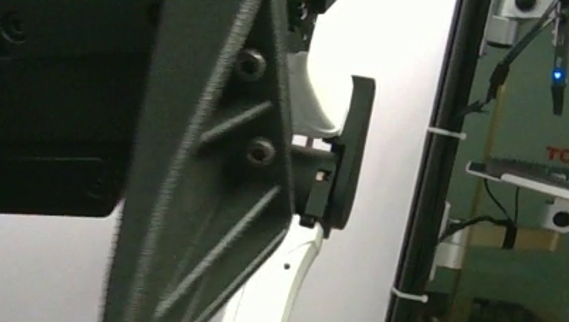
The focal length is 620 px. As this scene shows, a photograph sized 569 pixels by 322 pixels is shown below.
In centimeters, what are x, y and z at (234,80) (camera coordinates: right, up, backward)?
(-1.1, 1.7, -13.6)

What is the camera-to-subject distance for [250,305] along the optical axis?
47.4 centimetres

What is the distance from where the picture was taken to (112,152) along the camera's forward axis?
0.535 ft

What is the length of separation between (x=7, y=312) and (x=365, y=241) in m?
0.44

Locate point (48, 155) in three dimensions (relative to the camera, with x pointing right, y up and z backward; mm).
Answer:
(-65, 2, -164)

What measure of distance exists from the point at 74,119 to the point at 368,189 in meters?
0.64

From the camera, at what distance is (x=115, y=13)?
0.454 feet

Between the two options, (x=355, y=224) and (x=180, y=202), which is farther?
(x=355, y=224)

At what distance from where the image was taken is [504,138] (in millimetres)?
2787

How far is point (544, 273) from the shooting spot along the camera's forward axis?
2950 mm

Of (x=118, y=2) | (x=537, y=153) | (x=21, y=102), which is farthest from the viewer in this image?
(x=537, y=153)

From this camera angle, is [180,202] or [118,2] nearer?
[180,202]

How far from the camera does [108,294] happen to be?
0.340 ft

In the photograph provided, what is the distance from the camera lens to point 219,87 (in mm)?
117

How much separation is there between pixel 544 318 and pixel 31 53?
10.550 ft

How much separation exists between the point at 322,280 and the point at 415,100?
247 mm

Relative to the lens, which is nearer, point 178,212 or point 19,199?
point 178,212

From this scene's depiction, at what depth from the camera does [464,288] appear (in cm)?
296.5

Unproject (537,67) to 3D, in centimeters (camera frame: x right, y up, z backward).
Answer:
(104.6, 38.7, -274.7)

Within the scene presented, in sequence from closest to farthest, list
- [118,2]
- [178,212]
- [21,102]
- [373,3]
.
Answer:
[178,212] → [118,2] → [21,102] → [373,3]

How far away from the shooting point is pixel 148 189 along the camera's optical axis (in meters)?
0.11

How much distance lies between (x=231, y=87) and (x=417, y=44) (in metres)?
0.66
